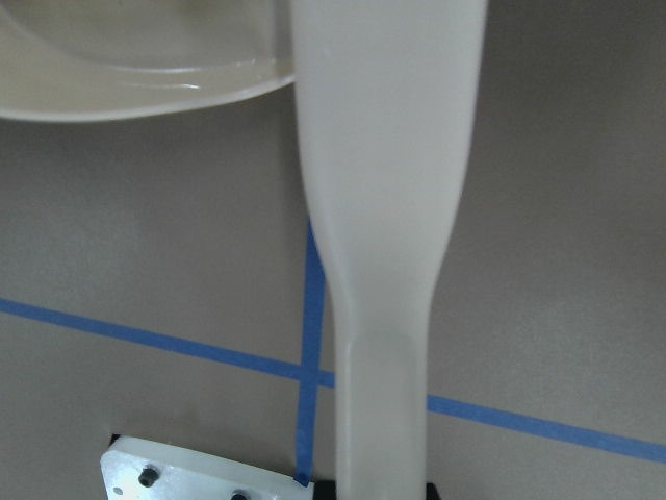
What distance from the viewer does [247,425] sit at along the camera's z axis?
280 millimetres

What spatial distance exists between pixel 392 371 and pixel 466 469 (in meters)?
0.142

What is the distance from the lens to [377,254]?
14.4 centimetres

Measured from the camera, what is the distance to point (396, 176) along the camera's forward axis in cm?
14.1

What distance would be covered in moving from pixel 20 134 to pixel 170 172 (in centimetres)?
8.2

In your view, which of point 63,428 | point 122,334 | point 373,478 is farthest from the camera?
point 63,428

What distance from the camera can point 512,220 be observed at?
193 millimetres

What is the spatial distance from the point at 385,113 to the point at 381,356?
2.84 inches

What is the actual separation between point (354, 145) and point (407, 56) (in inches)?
1.15

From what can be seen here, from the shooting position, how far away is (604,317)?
200mm

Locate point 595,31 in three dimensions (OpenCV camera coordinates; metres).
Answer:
(0.087, -0.072, 0.160)

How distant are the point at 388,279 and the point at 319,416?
0.146 metres

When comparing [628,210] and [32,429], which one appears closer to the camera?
[628,210]

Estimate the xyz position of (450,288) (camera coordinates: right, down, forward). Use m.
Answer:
(0.051, 0.017, 0.212)

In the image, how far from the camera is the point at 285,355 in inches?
9.91

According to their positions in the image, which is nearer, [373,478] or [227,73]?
[373,478]

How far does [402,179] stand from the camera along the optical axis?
5.58 inches

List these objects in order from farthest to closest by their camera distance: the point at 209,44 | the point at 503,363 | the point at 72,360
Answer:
the point at 72,360
the point at 503,363
the point at 209,44

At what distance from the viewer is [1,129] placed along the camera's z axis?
0.238m

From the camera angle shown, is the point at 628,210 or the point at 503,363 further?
the point at 503,363

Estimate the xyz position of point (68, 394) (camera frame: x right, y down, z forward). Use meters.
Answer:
(-0.172, 0.094, 0.311)

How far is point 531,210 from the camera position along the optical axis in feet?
0.623

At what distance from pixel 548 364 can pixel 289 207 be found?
0.444 ft
